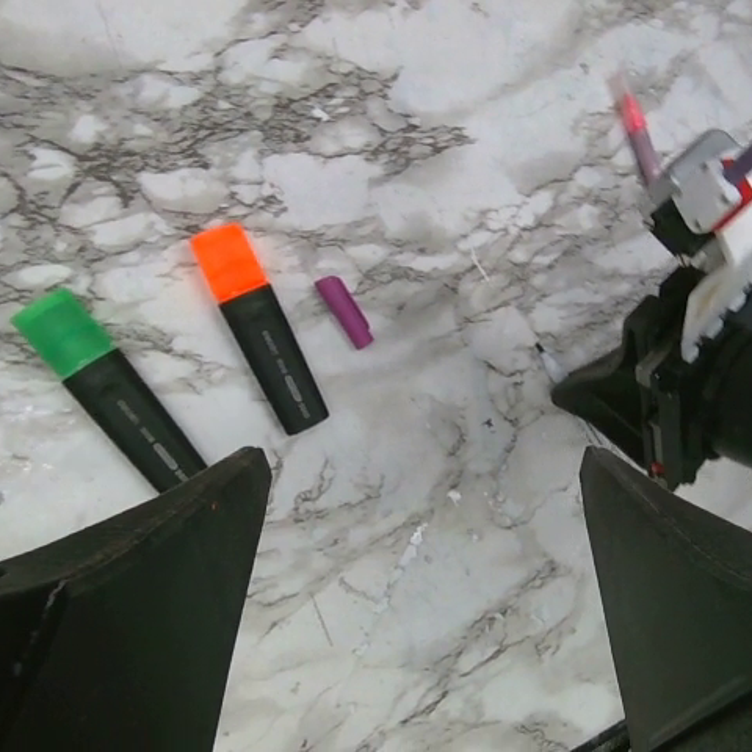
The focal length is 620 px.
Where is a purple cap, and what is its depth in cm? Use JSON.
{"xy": [343, 312], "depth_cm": 32.1}
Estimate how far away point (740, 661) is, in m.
0.068
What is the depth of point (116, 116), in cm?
29.0
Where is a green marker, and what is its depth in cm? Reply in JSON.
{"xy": [110, 390], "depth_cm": 27.0}
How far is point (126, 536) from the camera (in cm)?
9.1
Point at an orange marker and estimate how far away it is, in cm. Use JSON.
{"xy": [256, 326], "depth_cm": 29.7}
